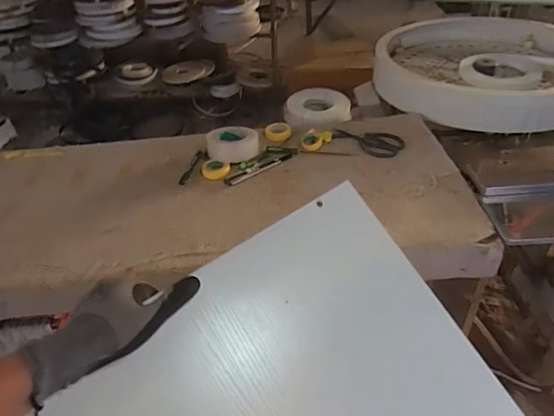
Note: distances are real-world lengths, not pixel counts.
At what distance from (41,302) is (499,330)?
5.581 feet

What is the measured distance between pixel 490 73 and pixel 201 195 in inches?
38.56

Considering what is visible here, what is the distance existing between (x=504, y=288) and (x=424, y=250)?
1228 millimetres

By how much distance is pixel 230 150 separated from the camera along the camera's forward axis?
3.515ft

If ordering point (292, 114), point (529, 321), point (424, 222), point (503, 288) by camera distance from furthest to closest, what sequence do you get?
point (292, 114) > point (503, 288) > point (529, 321) > point (424, 222)

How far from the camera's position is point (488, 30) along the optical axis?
1.588 metres

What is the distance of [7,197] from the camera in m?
1.015

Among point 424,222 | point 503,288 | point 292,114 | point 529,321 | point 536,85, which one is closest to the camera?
point 424,222

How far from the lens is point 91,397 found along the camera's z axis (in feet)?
1.471

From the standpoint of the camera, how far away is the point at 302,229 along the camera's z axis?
1.964 ft

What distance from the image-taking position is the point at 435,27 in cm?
156.1

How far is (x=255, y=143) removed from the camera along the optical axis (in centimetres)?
108.3

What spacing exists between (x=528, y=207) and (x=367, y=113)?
543 mm

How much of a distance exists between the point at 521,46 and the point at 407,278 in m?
1.318

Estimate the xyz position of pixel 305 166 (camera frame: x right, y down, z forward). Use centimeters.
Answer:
(6.7, -9.8, 103.6)

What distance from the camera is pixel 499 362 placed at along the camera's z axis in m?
1.613

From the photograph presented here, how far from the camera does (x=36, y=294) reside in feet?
2.665

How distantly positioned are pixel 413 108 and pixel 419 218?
2.087 ft

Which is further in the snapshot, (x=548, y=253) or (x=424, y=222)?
(x=548, y=253)

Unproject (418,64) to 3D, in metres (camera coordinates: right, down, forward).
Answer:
(0.472, -0.476, 1.457)

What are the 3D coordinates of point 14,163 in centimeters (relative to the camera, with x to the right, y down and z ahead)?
(-65.5, -11.1, 109.3)

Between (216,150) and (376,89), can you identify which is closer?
(216,150)

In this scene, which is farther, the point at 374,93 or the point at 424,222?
the point at 374,93
